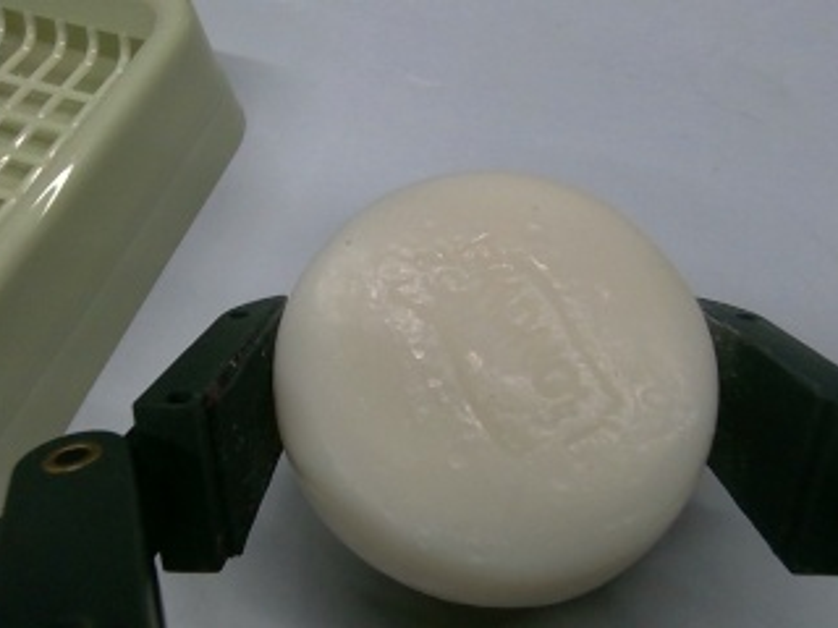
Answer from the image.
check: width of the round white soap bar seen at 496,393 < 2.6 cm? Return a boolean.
False
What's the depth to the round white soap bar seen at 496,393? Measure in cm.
The depth is 7.3 cm.
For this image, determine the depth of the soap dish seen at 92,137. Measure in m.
Roughly 0.104 m from the viewpoint.
